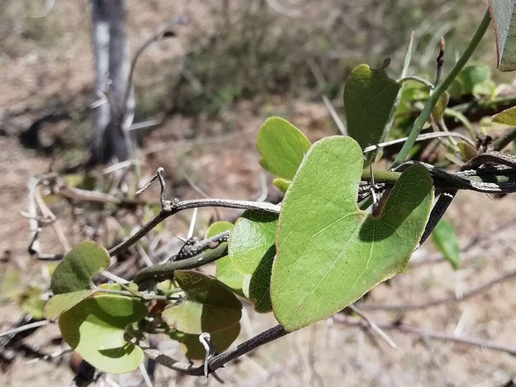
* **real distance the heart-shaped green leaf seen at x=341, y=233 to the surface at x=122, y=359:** 9.7 cm
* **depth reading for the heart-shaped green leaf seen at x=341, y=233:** 15.7 cm
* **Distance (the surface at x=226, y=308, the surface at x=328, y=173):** 7.1 cm
